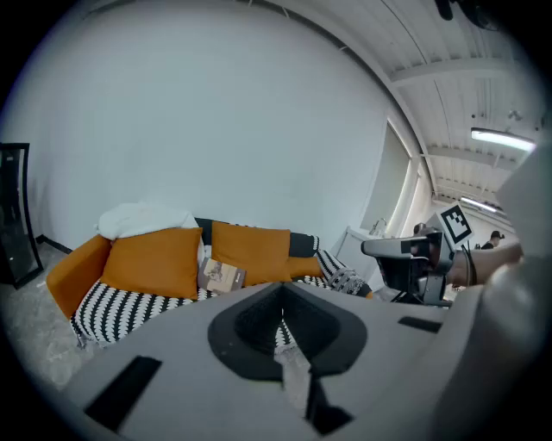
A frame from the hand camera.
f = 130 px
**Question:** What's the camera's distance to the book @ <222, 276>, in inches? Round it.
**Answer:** roughly 24in

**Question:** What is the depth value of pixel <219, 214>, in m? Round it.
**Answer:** roughly 0.86m

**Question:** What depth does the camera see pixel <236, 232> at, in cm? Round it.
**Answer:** roughly 78cm

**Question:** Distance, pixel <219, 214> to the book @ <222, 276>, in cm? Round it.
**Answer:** roughly 42cm

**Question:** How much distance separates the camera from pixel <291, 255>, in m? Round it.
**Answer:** roughly 1.03m

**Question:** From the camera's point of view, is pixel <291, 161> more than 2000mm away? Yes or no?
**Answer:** no

